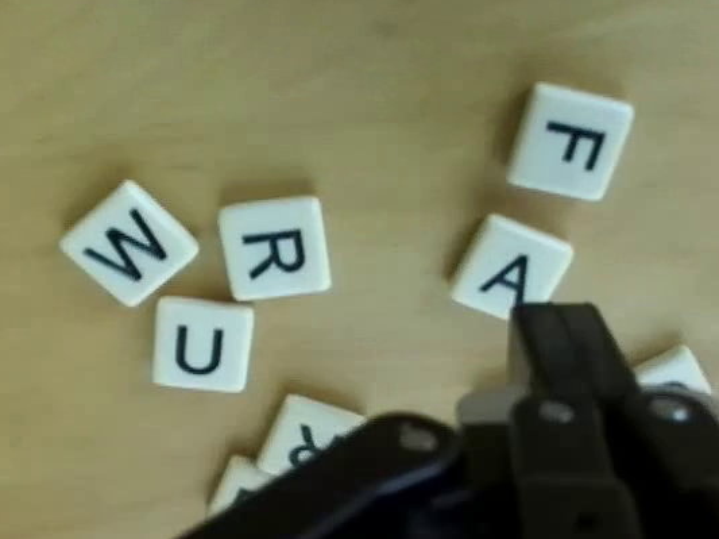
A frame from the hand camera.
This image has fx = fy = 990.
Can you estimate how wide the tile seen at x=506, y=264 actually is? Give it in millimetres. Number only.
19

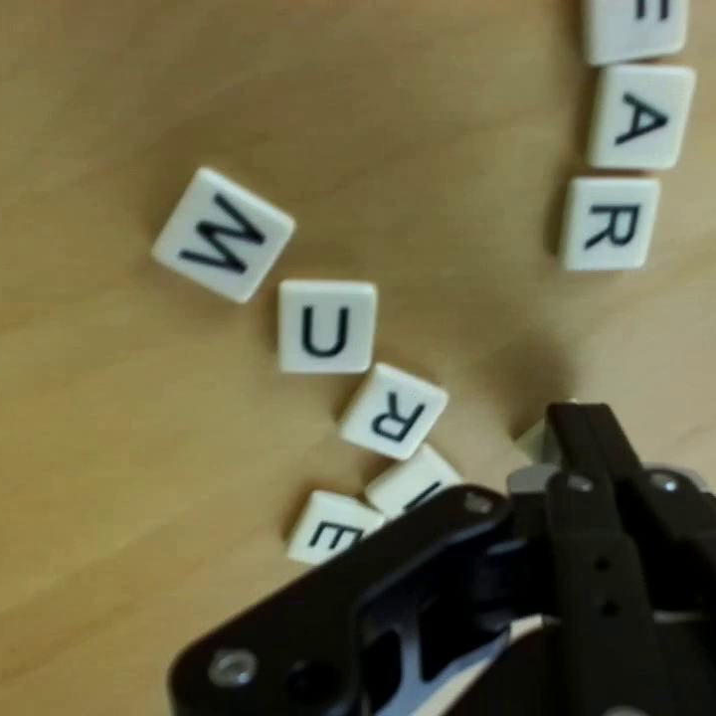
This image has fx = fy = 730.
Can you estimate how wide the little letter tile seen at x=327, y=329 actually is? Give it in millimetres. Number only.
18

